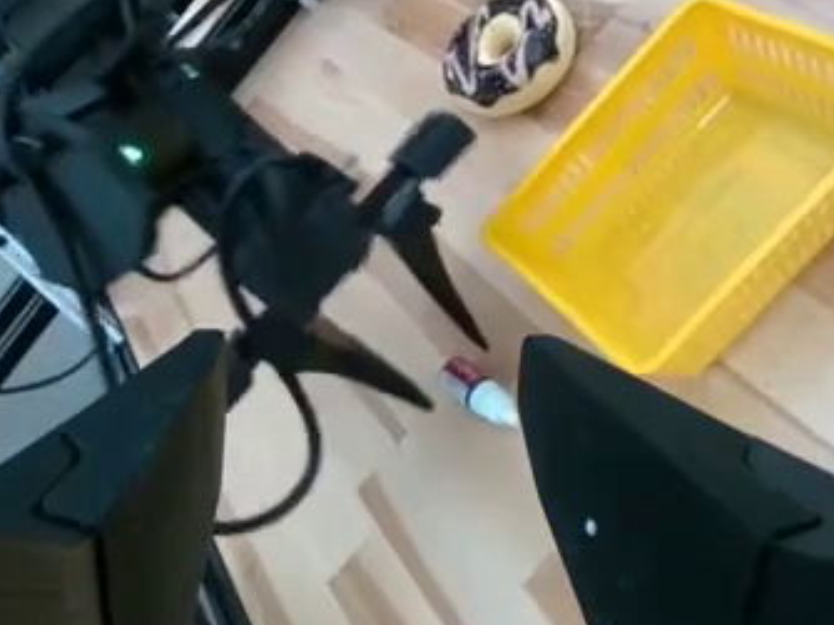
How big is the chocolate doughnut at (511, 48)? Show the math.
Real size: about 8.1 cm
Edges: (456, 100), (563, 7)
Apparent size = sqrt((563 - 456)^2 + (100 - 7)^2) = 142 px
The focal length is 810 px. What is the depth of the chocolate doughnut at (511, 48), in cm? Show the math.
Depth = focal length * real size / apparent size = 810 * 8.1 / 142 = 46.2 cm
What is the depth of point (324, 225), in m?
0.325
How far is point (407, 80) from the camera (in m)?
0.571
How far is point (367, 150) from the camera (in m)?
0.567
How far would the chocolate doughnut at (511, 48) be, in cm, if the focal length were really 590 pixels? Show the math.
Depth = focal length * real size / apparent size = 590 * 8.1 / 142 = 33.7 cm
